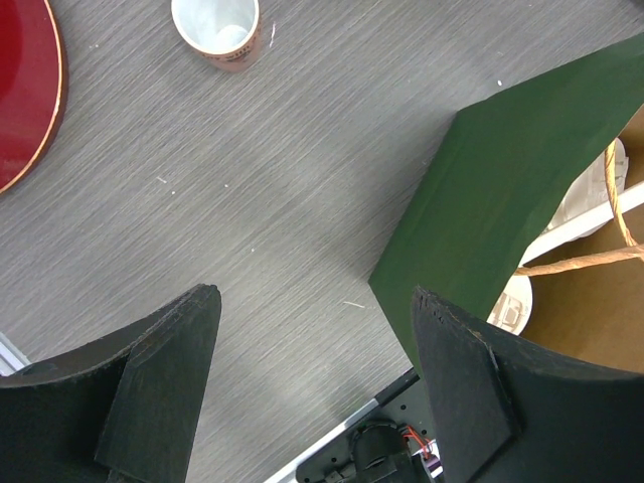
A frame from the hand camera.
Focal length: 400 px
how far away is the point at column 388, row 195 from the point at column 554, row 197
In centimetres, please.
26 cm
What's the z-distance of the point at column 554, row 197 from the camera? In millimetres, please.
162 mm
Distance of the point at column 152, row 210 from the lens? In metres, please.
0.41 m
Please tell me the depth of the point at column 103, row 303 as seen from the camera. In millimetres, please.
424 mm
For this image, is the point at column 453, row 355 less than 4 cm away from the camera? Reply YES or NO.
NO
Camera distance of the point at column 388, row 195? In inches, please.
17 in
